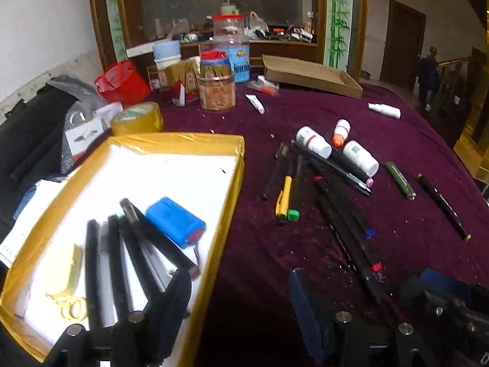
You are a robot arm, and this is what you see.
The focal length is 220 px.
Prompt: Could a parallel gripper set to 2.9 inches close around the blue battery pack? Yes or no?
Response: yes

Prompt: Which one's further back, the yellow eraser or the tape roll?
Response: tape roll

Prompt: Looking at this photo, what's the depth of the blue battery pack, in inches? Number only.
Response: 8.7

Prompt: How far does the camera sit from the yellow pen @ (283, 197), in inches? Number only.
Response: 10.6

